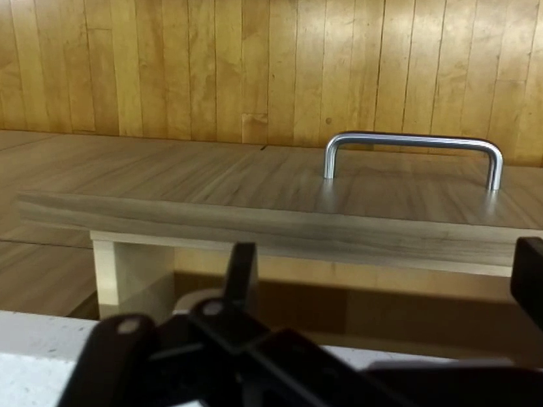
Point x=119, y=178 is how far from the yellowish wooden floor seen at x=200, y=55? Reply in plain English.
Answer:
A string stretched from the yellowish wooden floor seen at x=200, y=55 to point x=119, y=178 would measure 79 centimeters.
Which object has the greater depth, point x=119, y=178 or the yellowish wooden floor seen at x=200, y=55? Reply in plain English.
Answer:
Of the two, point x=119, y=178 and the yellowish wooden floor seen at x=200, y=55, the farther is the yellowish wooden floor seen at x=200, y=55.
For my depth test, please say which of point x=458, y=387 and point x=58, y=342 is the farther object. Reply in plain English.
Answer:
Comparing point x=458, y=387 with point x=58, y=342, the object at greater depth is point x=58, y=342.
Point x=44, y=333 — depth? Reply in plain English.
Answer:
The depth of point x=44, y=333 is 25 centimeters.
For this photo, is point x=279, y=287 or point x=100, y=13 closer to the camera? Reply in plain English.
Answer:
Of point x=279, y=287 and point x=100, y=13, the one in front from the camera's view is point x=279, y=287.
